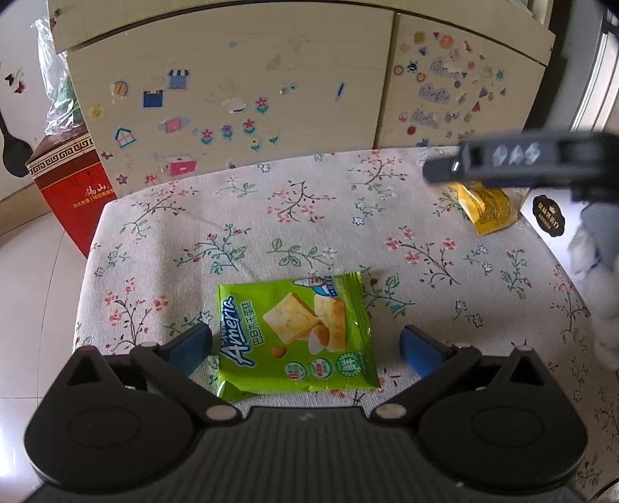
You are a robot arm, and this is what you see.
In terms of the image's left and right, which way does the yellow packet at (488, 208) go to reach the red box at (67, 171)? left
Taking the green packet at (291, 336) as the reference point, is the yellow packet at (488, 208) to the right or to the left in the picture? right
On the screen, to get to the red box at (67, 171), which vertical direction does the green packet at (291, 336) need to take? up
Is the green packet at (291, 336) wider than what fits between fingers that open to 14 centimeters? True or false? false
